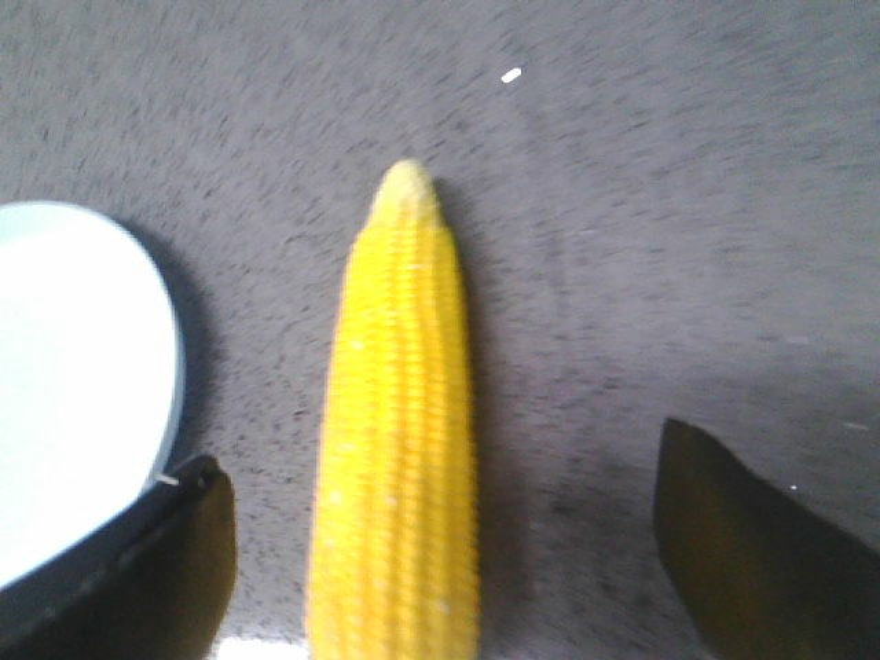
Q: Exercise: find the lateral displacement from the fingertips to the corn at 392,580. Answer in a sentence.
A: The lateral move that lines the hand up with the corn at 392,580 is 1.5 centimetres left.
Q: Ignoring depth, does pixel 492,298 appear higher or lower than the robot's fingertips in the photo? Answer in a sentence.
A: In the photo, pixel 492,298 appears higher than the robot's fingertips.
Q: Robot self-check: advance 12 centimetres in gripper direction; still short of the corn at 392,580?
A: no
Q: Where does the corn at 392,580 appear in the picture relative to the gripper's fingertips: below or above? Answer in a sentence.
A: The corn at 392,580 appears below the gripper's fingertips in the picture.
